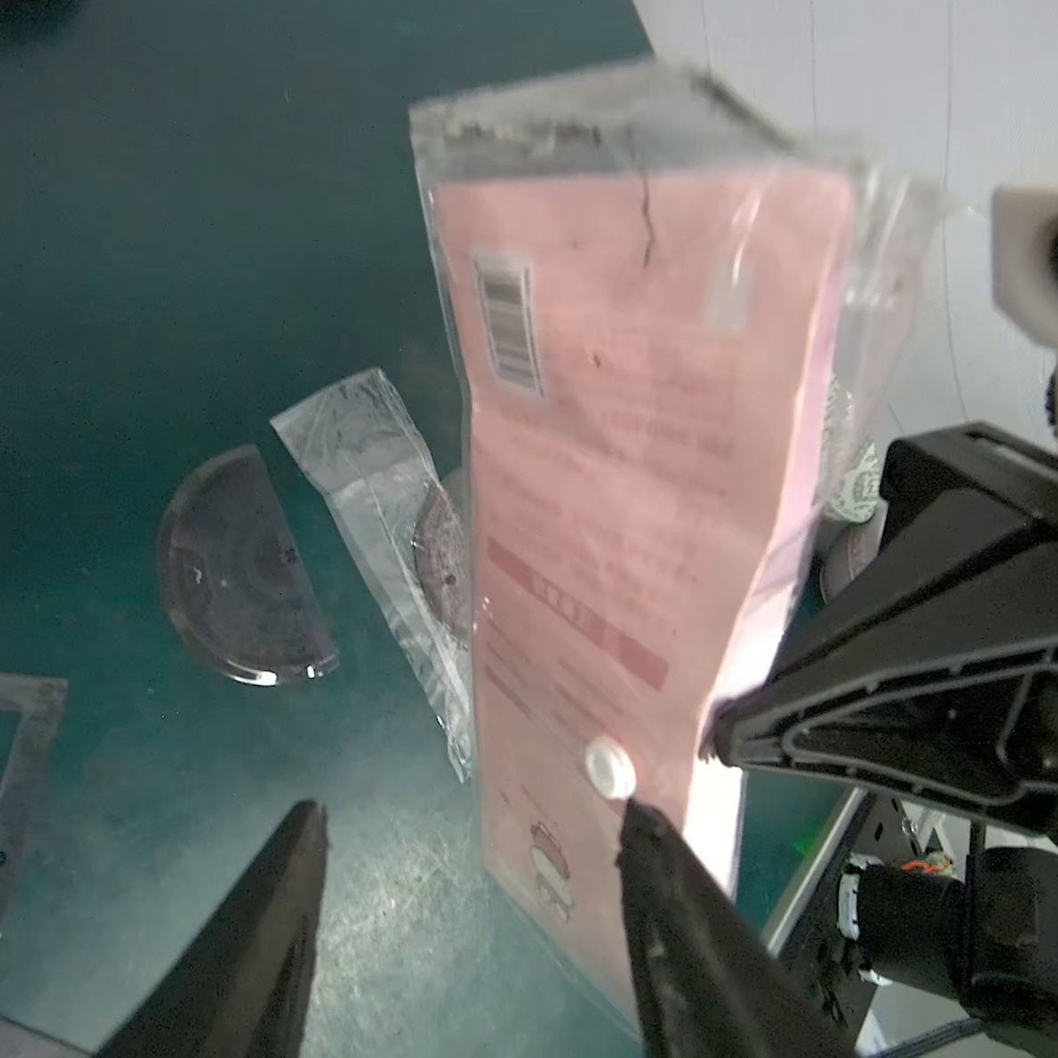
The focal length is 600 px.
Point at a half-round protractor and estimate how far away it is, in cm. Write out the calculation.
Pixel: (231, 577)
Edge pixels: (190, 475), (270, 685)
Apparent size = sqrt((270 - 190)^2 + (685 - 475)^2) = 225 px
Actual size: about 8.7 cm
Distance from the camera = focal length * actual size / apparent size = 600 * 8.7 / 225 = 23.2 cm
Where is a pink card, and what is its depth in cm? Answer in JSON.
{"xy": [644, 300], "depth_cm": 9.4}
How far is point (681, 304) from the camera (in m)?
0.090
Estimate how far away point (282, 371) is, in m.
0.282
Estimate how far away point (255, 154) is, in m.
0.303
